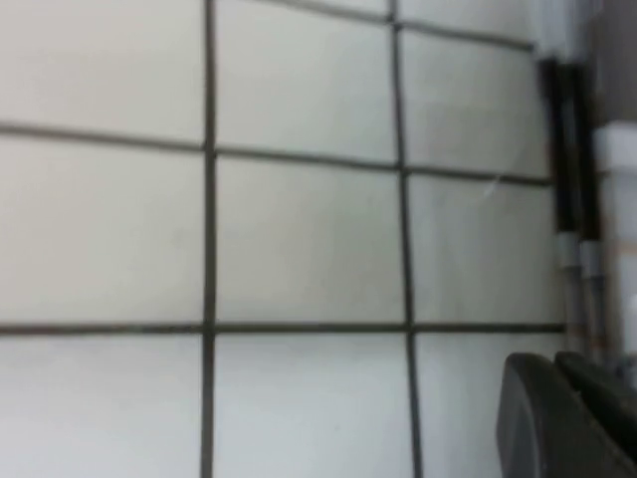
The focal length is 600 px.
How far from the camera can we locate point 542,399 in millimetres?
91

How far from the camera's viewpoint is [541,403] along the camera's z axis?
0.09 m

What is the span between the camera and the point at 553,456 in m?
0.08

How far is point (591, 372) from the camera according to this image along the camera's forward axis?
10.1cm

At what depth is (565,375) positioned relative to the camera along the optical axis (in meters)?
0.10

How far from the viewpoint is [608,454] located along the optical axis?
76 millimetres

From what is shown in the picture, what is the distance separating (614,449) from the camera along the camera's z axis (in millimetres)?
77

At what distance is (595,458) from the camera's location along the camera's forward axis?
7.5 cm

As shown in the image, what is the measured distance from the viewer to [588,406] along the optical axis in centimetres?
9.1
